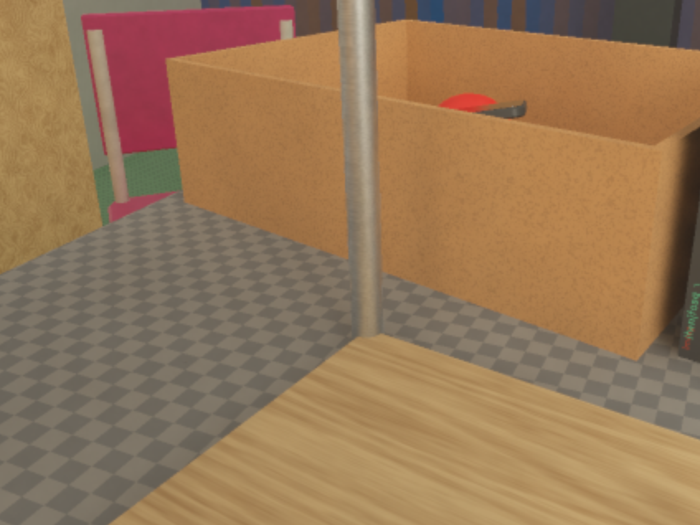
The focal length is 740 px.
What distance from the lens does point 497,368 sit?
0.395m

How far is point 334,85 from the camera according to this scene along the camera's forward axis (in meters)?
0.724

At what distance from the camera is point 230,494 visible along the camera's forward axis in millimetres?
316

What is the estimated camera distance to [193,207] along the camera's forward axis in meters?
0.630

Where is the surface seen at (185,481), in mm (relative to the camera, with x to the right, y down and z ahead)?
(-67, 90, 325)

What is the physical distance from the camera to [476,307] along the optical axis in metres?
0.455

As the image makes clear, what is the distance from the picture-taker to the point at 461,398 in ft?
1.185

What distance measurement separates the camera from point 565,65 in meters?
0.668

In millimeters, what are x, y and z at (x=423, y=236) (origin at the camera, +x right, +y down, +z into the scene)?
(47, -16, 469)

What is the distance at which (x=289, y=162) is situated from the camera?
532 millimetres

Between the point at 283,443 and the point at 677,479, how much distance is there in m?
0.171

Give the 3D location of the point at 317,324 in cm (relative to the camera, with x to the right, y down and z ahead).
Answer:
(-1.8, 3.6, 44.8)

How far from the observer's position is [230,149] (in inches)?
22.60
